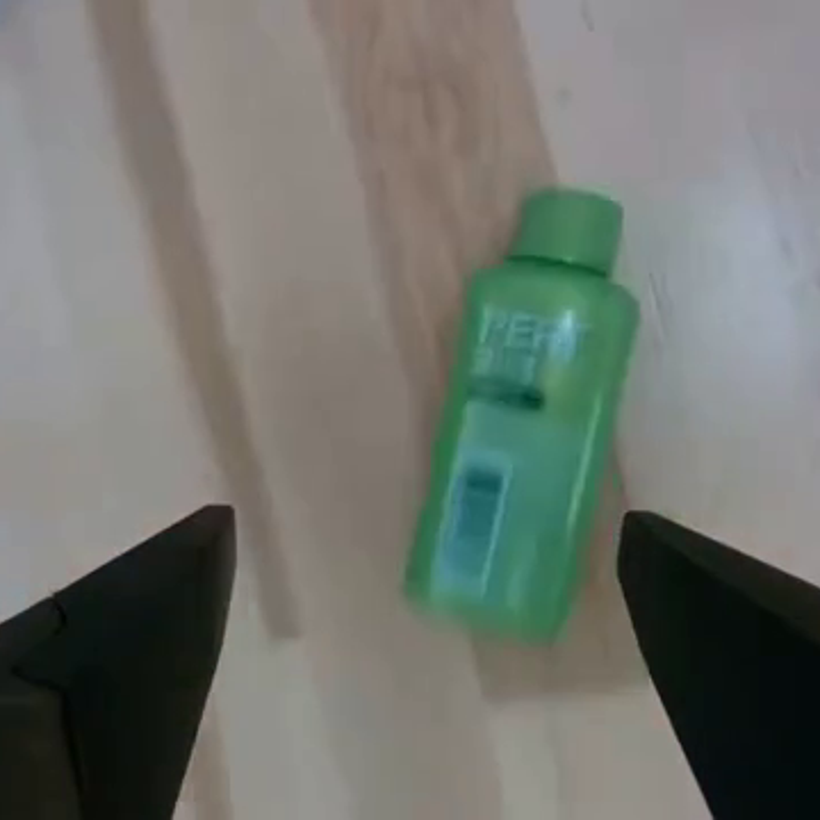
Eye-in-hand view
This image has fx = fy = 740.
<question>Estimate the physical length of the green bottle seen at (515, 420) from the picture.
(A) 5.5cm
(B) 3.2cm
(C) 9.5cm</question>
<answer>(C)</answer>
<question>For the green bottle seen at (515, 420), is its width over 1.5cm?
(A) Yes
(B) No</question>
<answer>(A)</answer>
